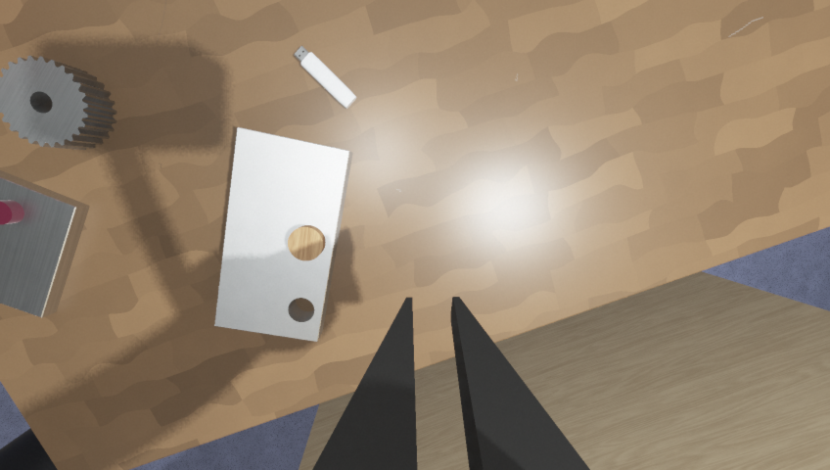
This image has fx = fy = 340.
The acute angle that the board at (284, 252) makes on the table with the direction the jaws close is 78°.
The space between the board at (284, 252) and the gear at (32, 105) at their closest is 8.3 cm.
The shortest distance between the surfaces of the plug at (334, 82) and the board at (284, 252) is 2.7 cm.
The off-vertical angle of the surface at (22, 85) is 90°.
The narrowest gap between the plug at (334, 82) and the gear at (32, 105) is 12.0 cm.
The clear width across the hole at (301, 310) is 1.8 cm.
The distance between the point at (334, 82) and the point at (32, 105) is 17.4 cm.
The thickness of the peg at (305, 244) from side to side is 2.2 cm.
